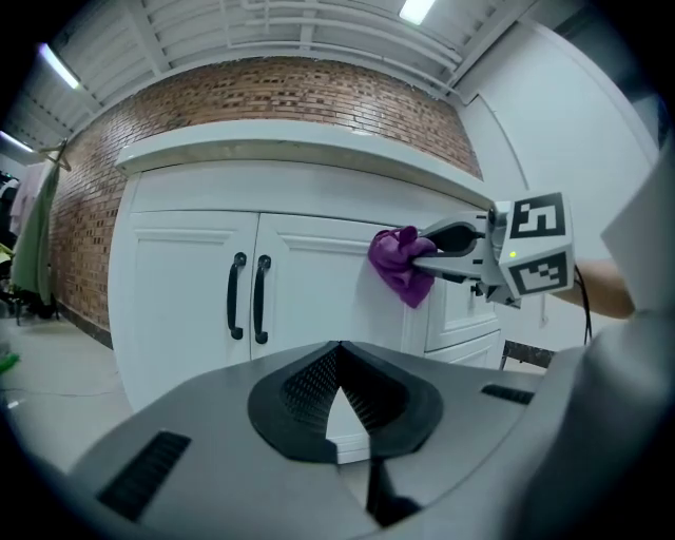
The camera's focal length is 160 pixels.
Estimate the distance that separates the spot at (230,317) and the spot at (371,262). (Unit: centimeters)
Answer:
21.1
The spot at (304,312) is how far from the camera? (Unit: centimeters)
Answer:
21.8
Which is closer: the spot at (313,249), the spot at (263,273)?
Answer:
spot at (263,273)
How far does the spot at (295,259) lie from the point of view of this shot? (Unit: centimeters)
Answer:
22.1
Estimate, in the real 3D scene, the distance from the spot at (313,249) to the spot at (263,273). (Unit: centimeters)
Answer:
7.8
Given 10 cm, is the spot at (230,317) nearer the camera than that?
Answer:
nope
Is distance camera to the spot at (371,262) smaller than 50 cm?
Answer:
yep
Camera-to-spot at (315,151) range? (Unit: centimeters)
Answer:
20.7
